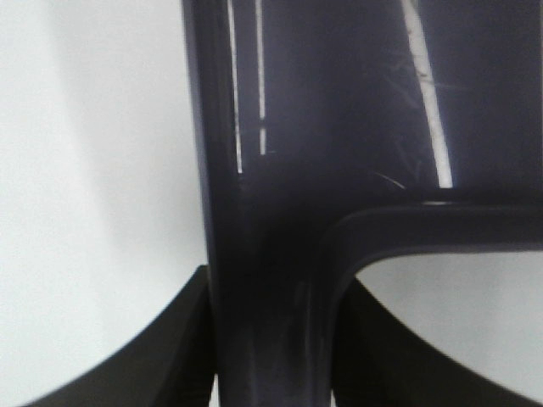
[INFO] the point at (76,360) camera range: 17.9 centimetres
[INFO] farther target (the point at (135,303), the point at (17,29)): The point at (135,303)
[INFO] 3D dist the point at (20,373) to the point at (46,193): 9.2 centimetres
